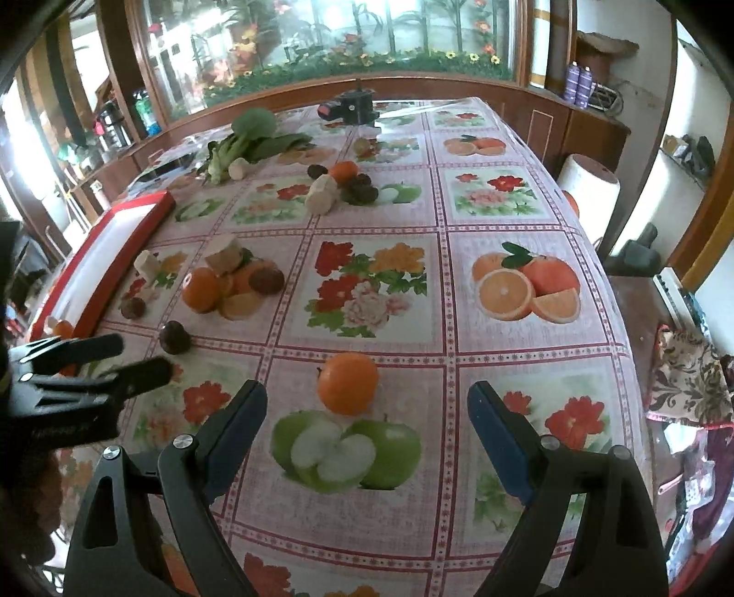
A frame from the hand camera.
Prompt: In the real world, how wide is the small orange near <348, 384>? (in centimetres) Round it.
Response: Around 3 cm, I'd say.

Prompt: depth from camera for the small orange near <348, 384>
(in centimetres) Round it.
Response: The small orange near <348, 384> sits about 14 cm away.

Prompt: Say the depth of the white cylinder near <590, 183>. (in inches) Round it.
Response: Estimated at 28 in.

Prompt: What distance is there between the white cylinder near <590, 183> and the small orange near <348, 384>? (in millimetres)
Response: That's roughly 1114 mm.

